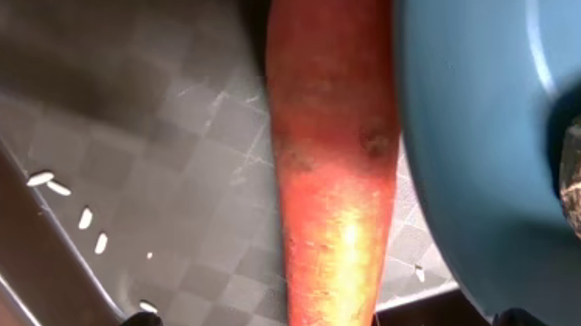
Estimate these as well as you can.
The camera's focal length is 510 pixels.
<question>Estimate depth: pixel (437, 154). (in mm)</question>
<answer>91 millimeters.</answer>
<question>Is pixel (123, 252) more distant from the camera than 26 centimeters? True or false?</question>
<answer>False.</answer>
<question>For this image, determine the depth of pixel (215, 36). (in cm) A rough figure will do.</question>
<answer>12 centimeters.</answer>
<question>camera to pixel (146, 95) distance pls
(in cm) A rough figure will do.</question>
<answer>13 centimeters.</answer>
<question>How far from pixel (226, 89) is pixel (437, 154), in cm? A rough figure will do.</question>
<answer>6 centimeters.</answer>
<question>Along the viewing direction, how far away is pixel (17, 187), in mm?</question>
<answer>136 millimeters.</answer>
